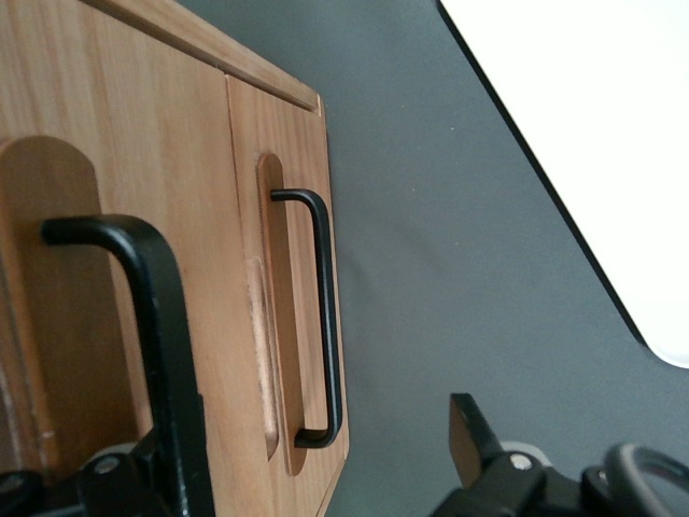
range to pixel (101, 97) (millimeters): 132
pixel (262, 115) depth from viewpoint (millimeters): 246
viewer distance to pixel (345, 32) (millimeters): 346
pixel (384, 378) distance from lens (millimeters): 399
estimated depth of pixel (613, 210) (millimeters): 318
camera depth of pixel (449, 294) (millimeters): 367
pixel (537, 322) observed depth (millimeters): 352
